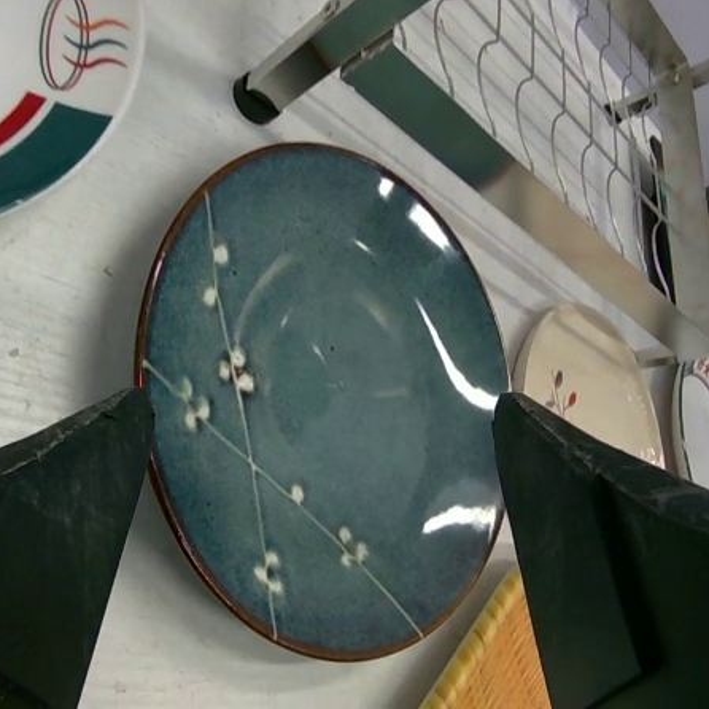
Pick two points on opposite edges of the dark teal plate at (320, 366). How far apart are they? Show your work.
Actual span ≈ 20.3 cm
Opposite edges: (286, 145), (365, 658)
Span in the image = sqrt((365 - 286)^2 + (658 - 145)^2) = 519 px
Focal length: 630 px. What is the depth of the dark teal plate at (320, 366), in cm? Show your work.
Depth = focal length * actual span / span in the image = 630 * 20.3 / 519 = 24.6 cm
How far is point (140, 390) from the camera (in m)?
0.147
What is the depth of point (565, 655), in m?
0.102
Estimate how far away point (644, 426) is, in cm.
49.9
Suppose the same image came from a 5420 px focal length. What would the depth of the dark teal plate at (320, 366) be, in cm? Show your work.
Depth = focal length * actual span / span in the image = 5420 * 20.3 / 519 = 212.0 cm
